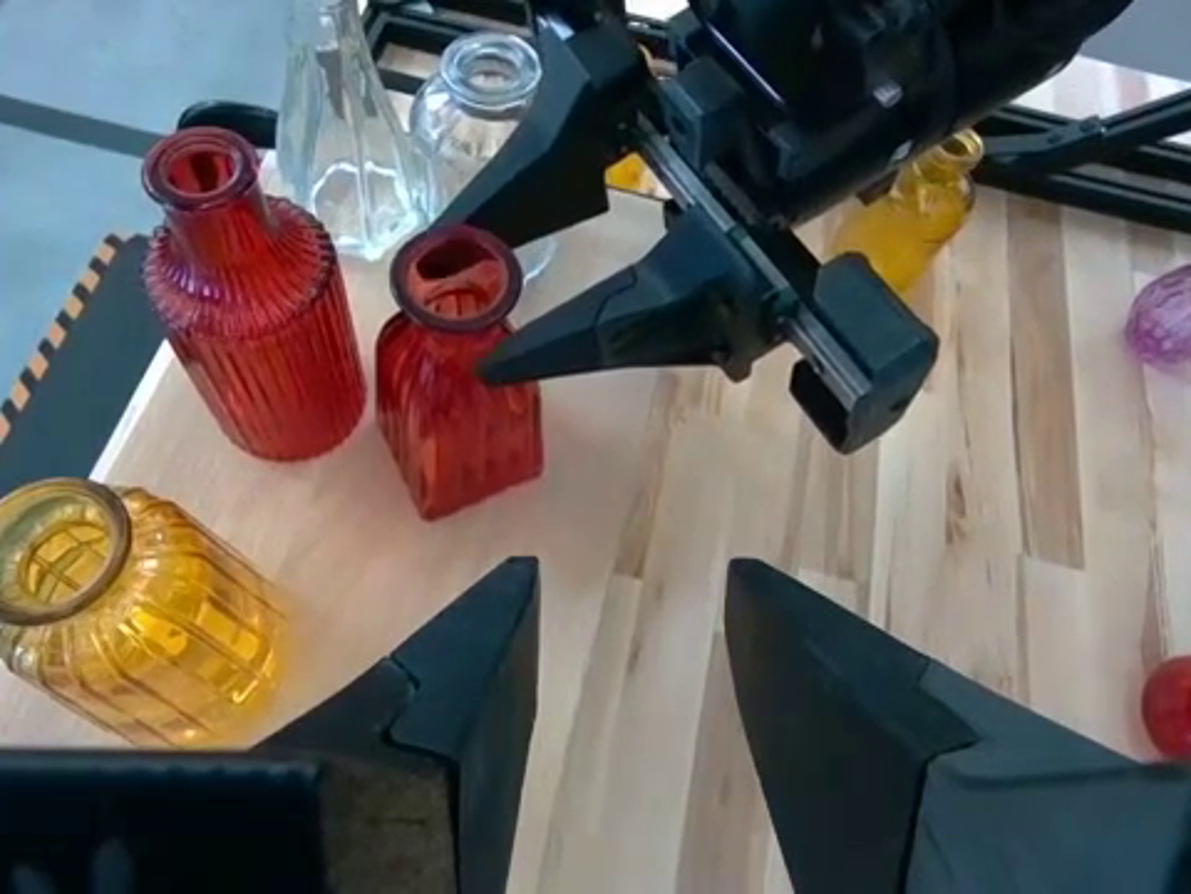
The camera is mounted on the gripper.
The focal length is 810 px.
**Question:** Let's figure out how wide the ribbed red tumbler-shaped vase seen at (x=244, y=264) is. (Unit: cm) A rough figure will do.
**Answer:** Around 5 centimeters.

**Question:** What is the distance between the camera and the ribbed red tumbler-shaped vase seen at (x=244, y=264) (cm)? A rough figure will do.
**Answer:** Around 23 centimeters.

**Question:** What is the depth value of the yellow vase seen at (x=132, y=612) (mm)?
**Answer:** Around 196 millimeters.

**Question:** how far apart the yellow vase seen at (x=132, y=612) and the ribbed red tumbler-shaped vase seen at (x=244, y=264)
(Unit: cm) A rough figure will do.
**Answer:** Around 10 centimeters.

